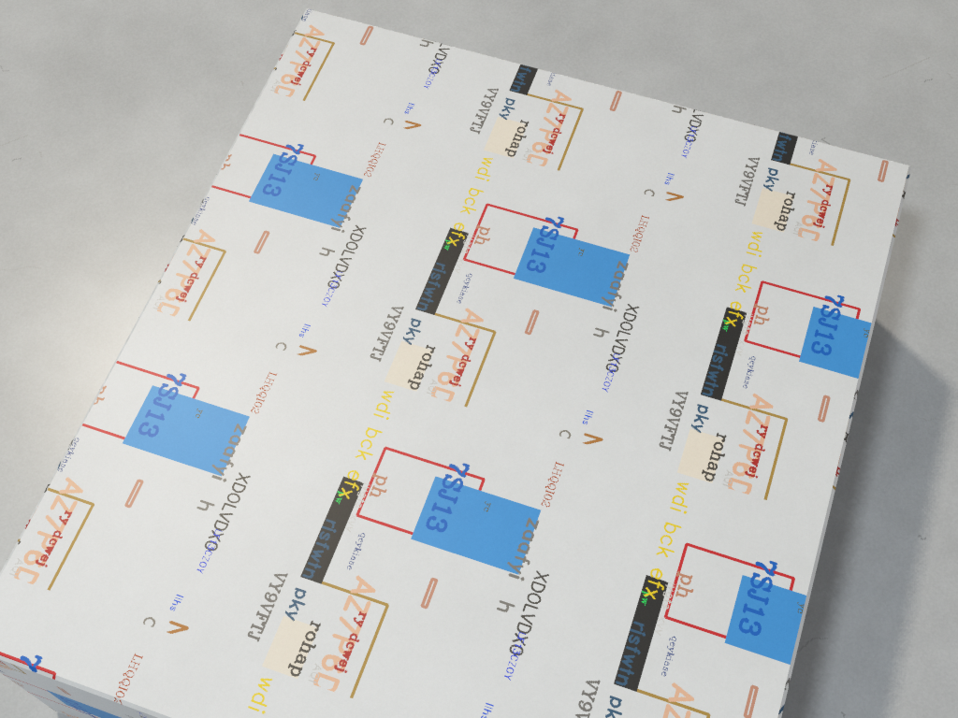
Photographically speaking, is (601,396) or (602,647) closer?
(602,647)

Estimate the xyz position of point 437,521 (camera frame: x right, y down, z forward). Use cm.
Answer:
(-0.9, 3.4, 26.7)

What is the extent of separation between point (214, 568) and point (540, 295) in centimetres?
9.5

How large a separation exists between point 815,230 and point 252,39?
20.3 cm

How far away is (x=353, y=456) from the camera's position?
274 mm

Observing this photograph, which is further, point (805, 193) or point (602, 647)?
point (805, 193)

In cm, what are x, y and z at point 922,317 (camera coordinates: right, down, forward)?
(12.6, -1.2, 36.0)

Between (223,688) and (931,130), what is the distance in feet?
0.89

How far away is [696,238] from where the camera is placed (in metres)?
0.30

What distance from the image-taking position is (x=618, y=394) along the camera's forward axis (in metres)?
0.28

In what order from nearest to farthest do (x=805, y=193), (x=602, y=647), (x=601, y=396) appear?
(x=602, y=647) → (x=601, y=396) → (x=805, y=193)

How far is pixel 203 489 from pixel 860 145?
231 millimetres

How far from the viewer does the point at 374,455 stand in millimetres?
274

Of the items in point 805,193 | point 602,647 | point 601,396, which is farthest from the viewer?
point 805,193

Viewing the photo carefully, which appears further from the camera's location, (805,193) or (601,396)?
(805,193)

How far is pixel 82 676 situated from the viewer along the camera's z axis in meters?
0.25

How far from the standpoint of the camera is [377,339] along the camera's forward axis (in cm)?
28.7

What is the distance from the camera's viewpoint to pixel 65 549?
0.870ft

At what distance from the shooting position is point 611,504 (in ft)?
0.88

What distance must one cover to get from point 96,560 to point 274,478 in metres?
0.04

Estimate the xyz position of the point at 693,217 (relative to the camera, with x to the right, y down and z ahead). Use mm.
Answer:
(51, -34, 301)

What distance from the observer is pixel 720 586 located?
10.21 inches

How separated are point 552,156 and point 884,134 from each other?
13.5 centimetres
